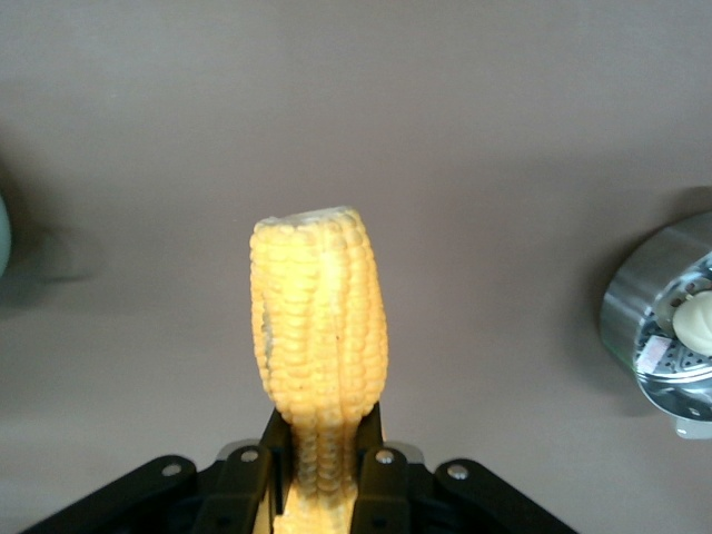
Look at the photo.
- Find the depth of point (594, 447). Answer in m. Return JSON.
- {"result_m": 0.62}
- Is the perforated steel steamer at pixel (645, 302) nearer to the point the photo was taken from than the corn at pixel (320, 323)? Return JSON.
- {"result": false}
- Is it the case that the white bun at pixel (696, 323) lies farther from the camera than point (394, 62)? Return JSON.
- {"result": true}
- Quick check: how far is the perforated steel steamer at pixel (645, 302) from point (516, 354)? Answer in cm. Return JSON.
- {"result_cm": 16}
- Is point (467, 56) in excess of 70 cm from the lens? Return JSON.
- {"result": false}
